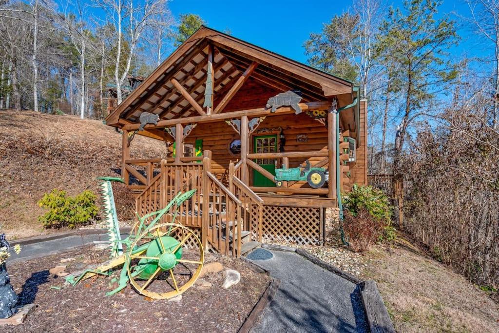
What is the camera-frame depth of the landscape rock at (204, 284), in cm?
370.9
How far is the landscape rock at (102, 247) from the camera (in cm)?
525.2
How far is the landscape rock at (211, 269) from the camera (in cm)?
418.9
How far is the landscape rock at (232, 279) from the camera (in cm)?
380.8
